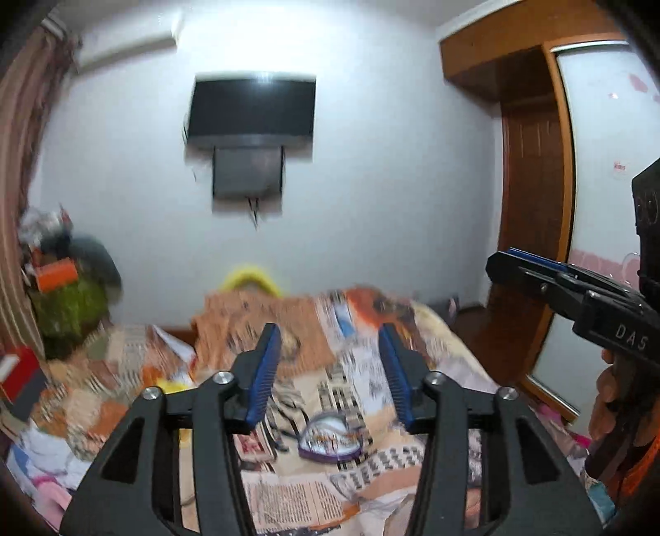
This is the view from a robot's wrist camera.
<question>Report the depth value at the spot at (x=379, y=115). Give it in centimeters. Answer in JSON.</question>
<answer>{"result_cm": 145.8}</answer>
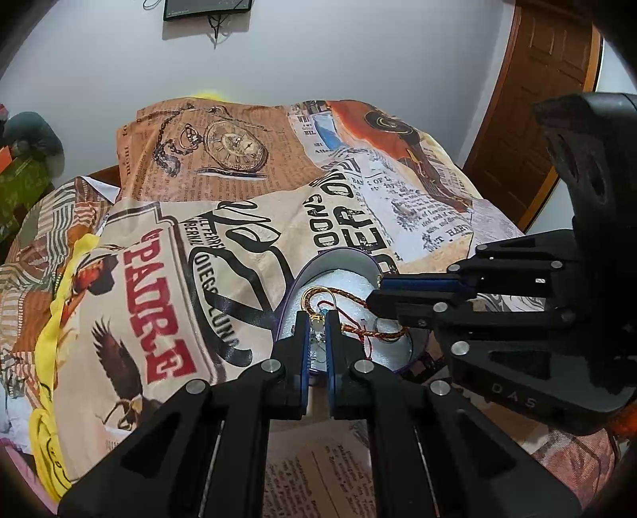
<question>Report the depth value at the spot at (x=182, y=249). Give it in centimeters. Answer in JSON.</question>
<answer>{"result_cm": 18.1}</answer>
